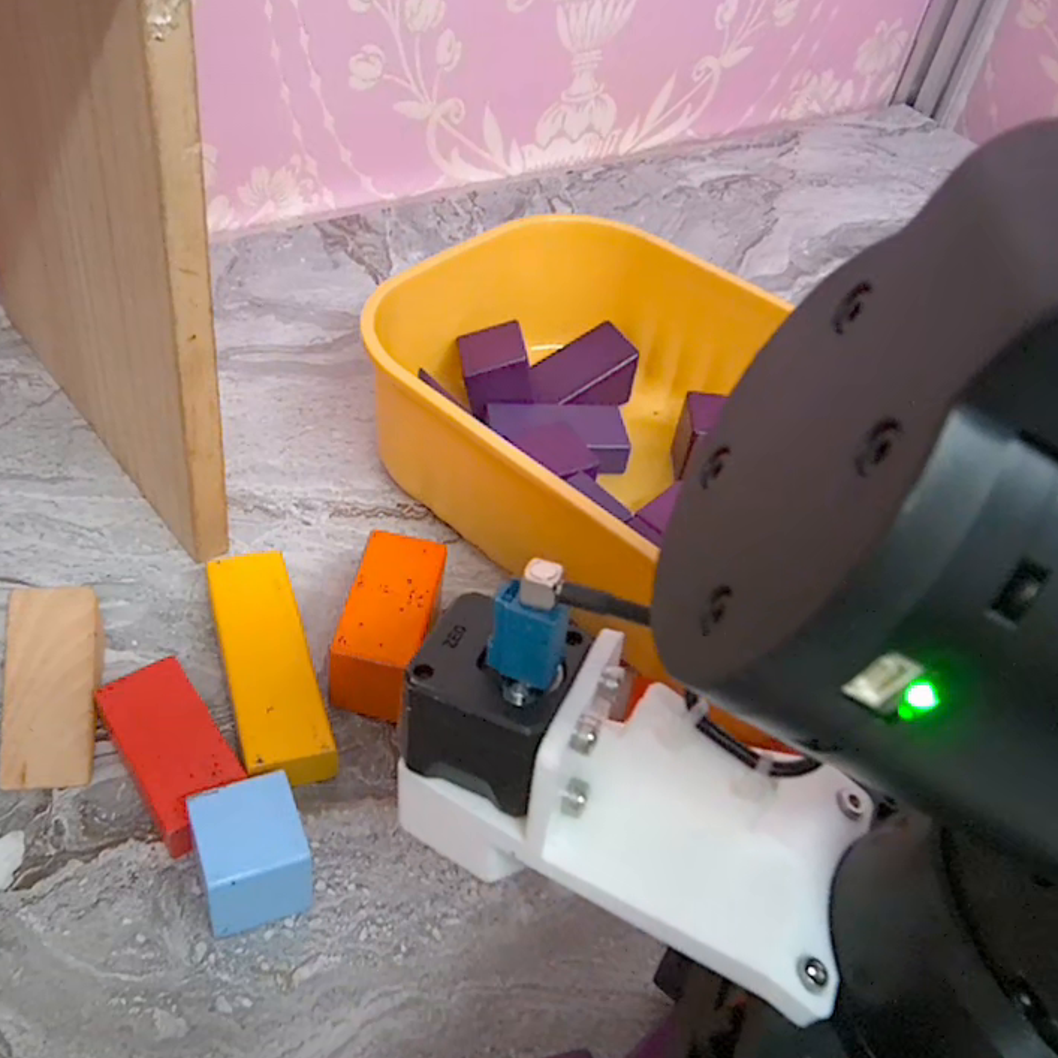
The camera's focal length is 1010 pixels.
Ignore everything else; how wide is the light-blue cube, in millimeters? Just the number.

31

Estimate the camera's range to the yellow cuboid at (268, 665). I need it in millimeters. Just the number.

347

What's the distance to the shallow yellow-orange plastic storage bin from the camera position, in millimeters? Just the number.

373

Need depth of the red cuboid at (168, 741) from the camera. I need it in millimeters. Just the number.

325

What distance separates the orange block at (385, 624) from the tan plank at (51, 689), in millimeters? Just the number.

113

